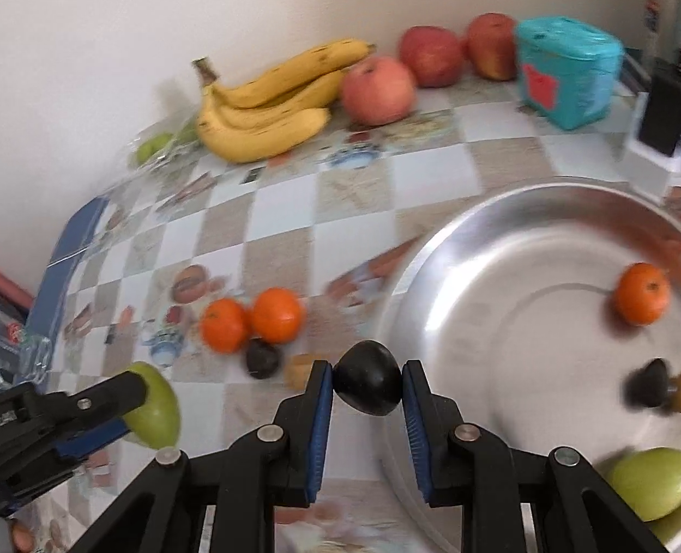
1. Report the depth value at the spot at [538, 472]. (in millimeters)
61mm
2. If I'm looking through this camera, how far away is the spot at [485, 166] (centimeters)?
23.3cm
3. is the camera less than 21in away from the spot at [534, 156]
Yep
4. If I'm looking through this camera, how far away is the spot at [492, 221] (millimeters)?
185mm
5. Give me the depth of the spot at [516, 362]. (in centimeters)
16.4cm
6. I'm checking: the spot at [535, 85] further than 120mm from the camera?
Yep
